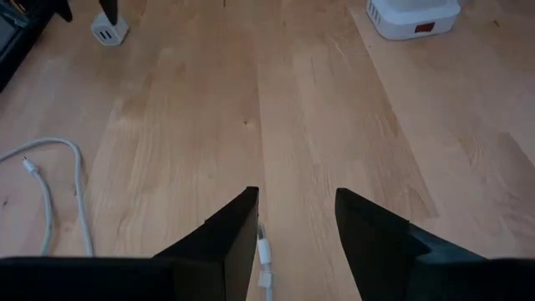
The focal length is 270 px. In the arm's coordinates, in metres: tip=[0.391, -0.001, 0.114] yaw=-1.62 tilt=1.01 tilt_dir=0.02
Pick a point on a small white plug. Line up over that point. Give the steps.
Small white plug: at (265, 252)
Spot straight below the gripper: (300, 270)
Offset right in the image ≈ -0.026 m
Offset up in the image ≈ 0.014 m
Image right, in the arm's axes = (cos(yaw), sin(yaw)) = (cos(-1.62), sin(-1.62)) = (-0.049, -0.999)
Image up, in the arm's axes = (-sin(yaw), cos(yaw)) = (0.999, -0.049)
Move = offset right × image right + offset up × image up = -0.026 × (-0.049, -0.999) + 0.014 × (0.999, -0.049) = (0.015, 0.025) m
Goal = tip + move = (0.391, -0.001) + (0.015, 0.025) = (0.406, 0.024) m
Length of the move = √(0.015² + 0.025²) = 0.029 m
Lined up to begin with (within 0.02 m)? 0.029 ≥ 0.02, so no
